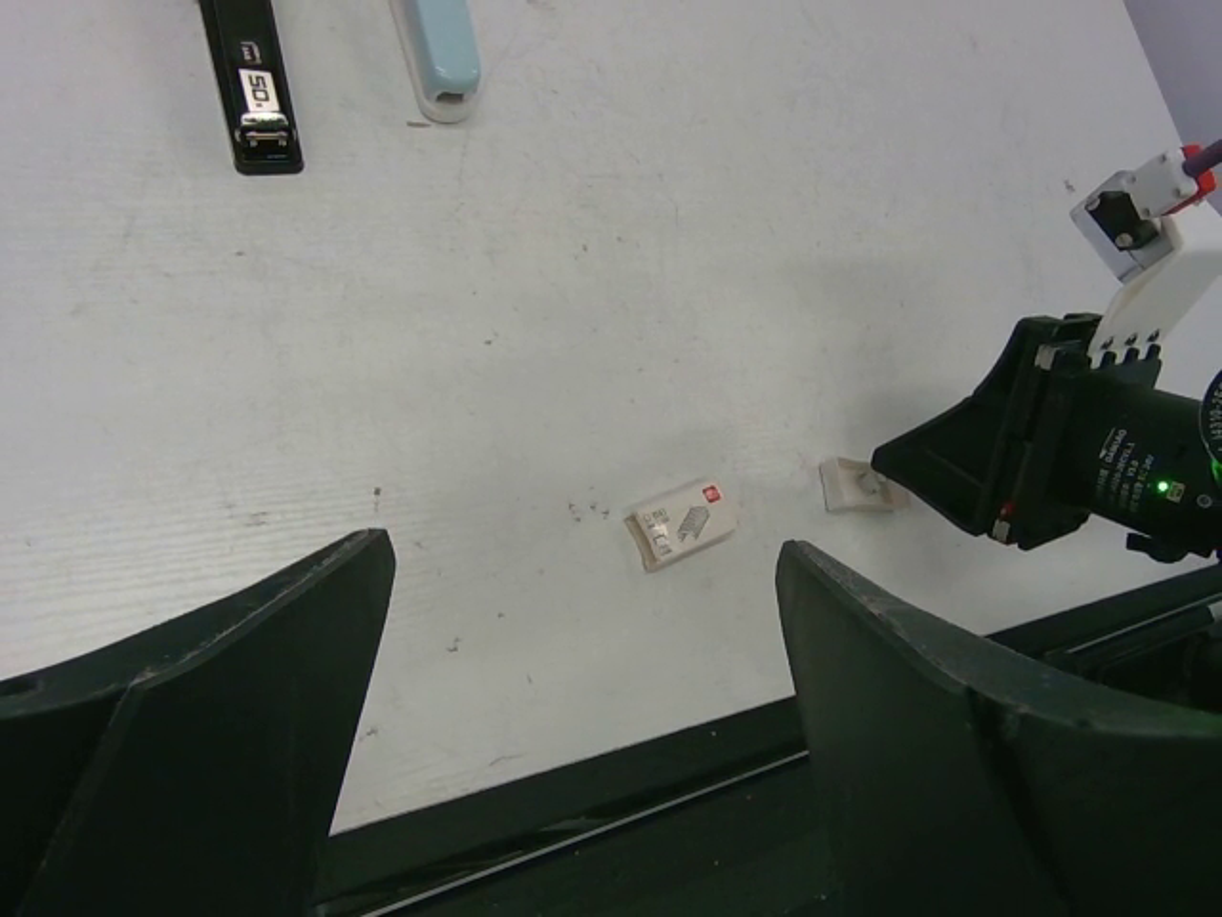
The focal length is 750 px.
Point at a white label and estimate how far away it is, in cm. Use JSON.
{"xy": [256, 81], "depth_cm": 34.6}
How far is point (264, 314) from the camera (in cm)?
35.4
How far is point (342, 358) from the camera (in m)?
0.362
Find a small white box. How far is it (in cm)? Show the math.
Pixel: (694, 516)
Edges: (636, 541), (731, 500)
Size in the image = sqrt((731 - 636)^2 + (541 - 500)^2) = 103 px
Real size ≈ 5.6 cm
Depth = focal length * real size / size in the image = 750 * 5.6 / 103 = 40.8 cm
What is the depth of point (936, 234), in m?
0.534
